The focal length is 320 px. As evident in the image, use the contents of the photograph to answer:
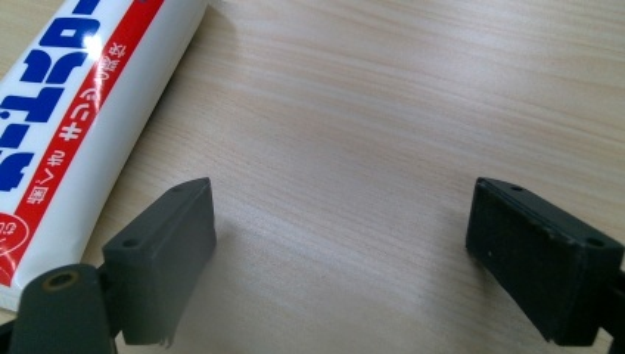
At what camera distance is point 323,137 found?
123 millimetres

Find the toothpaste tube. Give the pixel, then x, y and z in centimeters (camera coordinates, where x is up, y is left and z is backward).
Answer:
(81, 111), at (2.0, 6.9, -9.6)

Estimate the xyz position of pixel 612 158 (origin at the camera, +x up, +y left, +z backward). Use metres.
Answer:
(0.007, -0.111, -0.118)

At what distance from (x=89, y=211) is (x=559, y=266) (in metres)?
0.12

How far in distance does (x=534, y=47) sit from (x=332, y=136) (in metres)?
0.11

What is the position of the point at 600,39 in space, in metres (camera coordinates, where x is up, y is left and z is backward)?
(0.064, -0.134, -0.148)

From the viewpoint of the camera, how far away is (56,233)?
8.8cm

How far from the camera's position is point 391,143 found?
12.2 cm

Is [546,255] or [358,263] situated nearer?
[546,255]

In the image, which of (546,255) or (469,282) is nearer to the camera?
(546,255)

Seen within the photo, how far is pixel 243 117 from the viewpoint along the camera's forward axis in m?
0.13

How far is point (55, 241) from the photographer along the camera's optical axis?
0.288 ft

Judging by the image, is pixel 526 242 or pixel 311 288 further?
pixel 311 288

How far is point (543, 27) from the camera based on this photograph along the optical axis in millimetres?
153

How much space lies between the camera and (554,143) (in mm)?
121

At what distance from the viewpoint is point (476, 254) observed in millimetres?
98

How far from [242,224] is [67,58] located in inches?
3.01

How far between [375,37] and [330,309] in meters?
0.12
